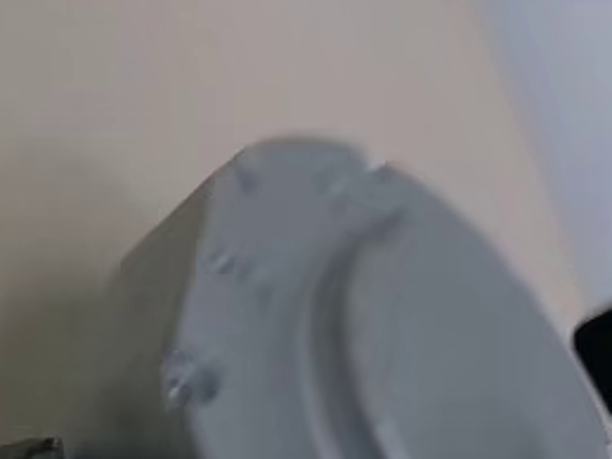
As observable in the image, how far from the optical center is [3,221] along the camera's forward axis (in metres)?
0.173

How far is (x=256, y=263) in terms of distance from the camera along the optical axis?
0.326ft

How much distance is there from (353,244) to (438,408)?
0.022 m

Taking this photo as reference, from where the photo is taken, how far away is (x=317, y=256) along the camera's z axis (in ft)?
0.346

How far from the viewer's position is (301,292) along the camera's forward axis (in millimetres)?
100

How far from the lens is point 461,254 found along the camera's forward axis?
123mm

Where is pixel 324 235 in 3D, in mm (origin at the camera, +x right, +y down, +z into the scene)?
(2, 1, 109)

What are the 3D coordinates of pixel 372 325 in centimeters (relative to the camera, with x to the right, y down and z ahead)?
(0.7, 1.0, 9.6)

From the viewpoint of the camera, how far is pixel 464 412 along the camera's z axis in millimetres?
101

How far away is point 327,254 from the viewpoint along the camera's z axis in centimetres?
10.7

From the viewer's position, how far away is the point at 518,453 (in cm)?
10.6

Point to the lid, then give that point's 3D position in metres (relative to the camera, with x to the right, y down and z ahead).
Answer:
(464, 419), at (0.017, 0.021, 0.100)

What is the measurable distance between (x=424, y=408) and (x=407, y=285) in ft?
0.056
